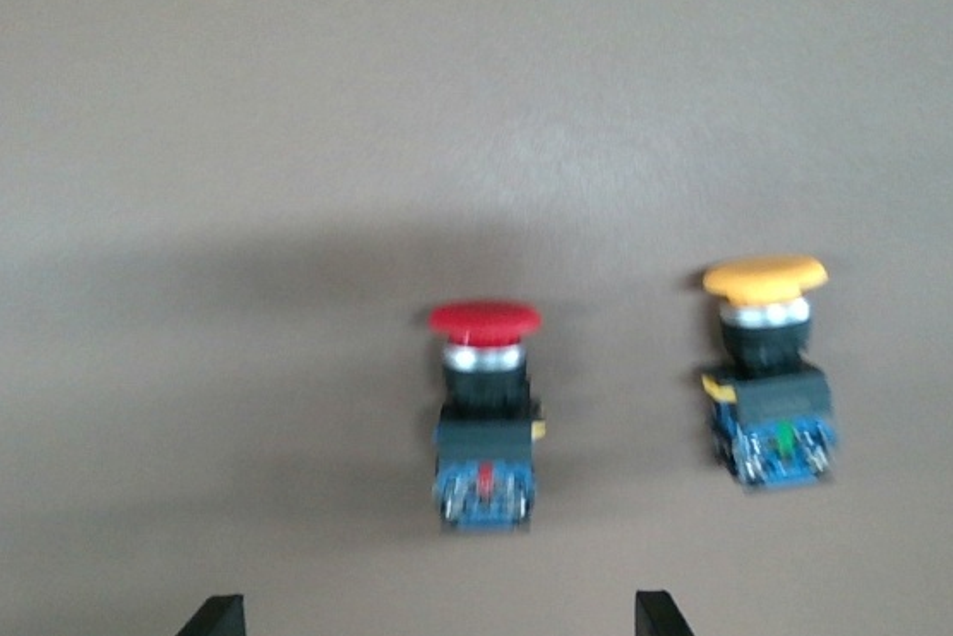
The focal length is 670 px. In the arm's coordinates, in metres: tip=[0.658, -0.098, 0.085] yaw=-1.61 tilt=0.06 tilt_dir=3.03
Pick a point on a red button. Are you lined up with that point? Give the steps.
Red button: pixel (485, 324)
Spot straight below the gripper: (451, 498)
Error right in the picture ~ 0.012 m
Error up in the picture ~ 0.061 m
Picture right, in the arm's axes = (cos(yaw), sin(yaw)) = (cos(-1.61), sin(-1.61)) = (-0.039, -0.999)
Picture up, in the arm's axes = (-sin(yaw), cos(yaw)) = (0.999, -0.039)
Move = error right * picture right + error up * picture up = 0.012 * (-0.039, -0.999) + 0.061 * (0.999, -0.039) = (0.060, -0.014) m
Goal = tip + move = (0.658, -0.098) + (0.060, -0.014) = (0.718, -0.112) m
Length of the move = sqrt(0.060**2 + (-0.014)**2) = 0.062 m
Lined up (within 0.02 m)? 0.062 >= 0.02, so no
